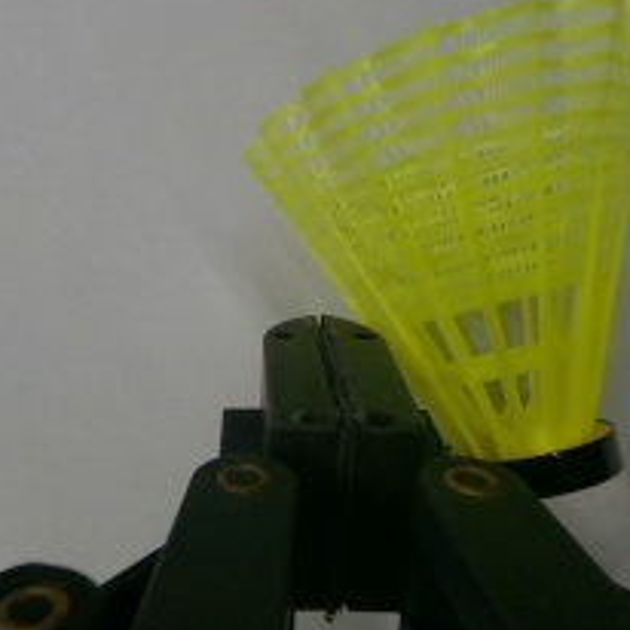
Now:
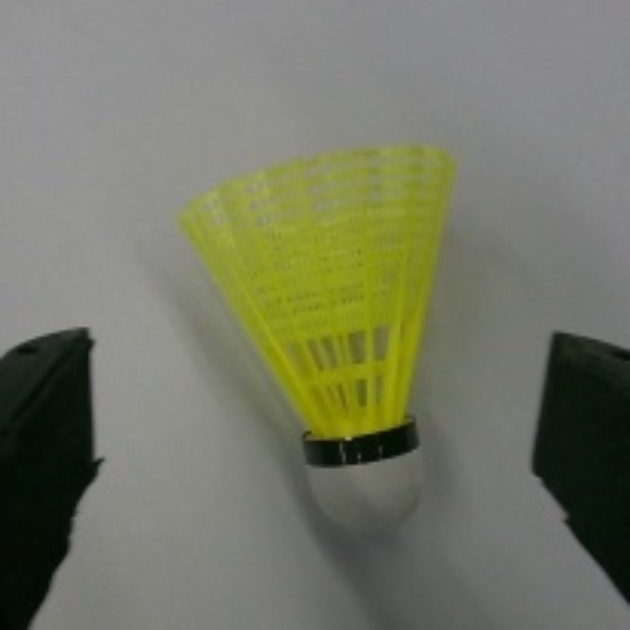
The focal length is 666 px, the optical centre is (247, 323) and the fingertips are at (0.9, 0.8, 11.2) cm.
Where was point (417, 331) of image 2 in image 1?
[613, 294]
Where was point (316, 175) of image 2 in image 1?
[455, 50]
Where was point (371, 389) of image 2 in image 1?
[550, 382]
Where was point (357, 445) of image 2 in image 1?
[531, 470]
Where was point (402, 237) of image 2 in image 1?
[593, 144]
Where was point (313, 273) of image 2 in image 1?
[455, 213]
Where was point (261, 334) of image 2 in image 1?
[376, 312]
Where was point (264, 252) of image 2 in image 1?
[377, 185]
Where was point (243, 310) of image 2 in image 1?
[347, 280]
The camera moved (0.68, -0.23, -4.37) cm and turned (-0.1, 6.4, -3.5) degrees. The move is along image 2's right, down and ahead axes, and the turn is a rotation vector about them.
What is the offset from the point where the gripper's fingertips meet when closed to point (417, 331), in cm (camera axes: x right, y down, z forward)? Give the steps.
In image 1: (613, 294)
Lens distortion: small
With the camera's turn undone = (613, 294) rotated by (0.1, -6.4, 3.5) degrees = (522, 313)
Parallax in x = 522 - 417 = 105 px
Pixels from centre = 522 - 247 = 275 px
Depth = (focal length * move right - pixels from centre * move ahead) / parallax = (666 * 0.68 - 275 * (-4.37)) / 105 = (452.88 - (-1201.75)) / 105 = 1654.63 / 105 = 15.8 cm
Right of the camera = (x - centre x) * depth / focal length = (417 - 247) * 15.8 / 666 = 4.0 cm
Down from the camera = (y - centre y) * depth / focal length = (331 - 323) * 15.8 / 666 = 0.2 cm
From the fingertips = (right, down, depth) - fingertips = (4.0, 0.2, 15.8) - (0.9, 0.8, 11.2) = (3.1, -0.6, 4.6) cm
Between the fingers? no
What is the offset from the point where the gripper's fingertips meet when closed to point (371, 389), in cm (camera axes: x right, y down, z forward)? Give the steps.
In image 1: (550, 382)
Lens distortion: small
With the camera's turn undone = (550, 382) rotated by (0.1, -6.4, 3.5) degrees = (460, 394)
Parallax in x = 460 - 371 = 89 px
Pixels from centre = 460 - 247 = 213 px
Depth = (focal length * move right - pixels from centre * move ahead) / parallax = (666 * 0.68 - 213 * (-4.37)) / 89 = (452.88 - (-930.81)) / 89 = 1383.69 / 89 = 15.5 cm
Right of the camera = (x - centre x) * depth / focal length = (371 - 247) * 15.5 / 666 = 2.9 cm
Down from the camera = (y - centre y) * depth / focal length = (389 - 323) * 15.5 / 666 = 1.5 cm
From the fingertips = (right, down, depth) - fingertips = (2.9, 1.5, 15.5) - (0.9, 0.8, 11.2) = (2.0, 0.7, 4.3) cm
Between the fingers? no
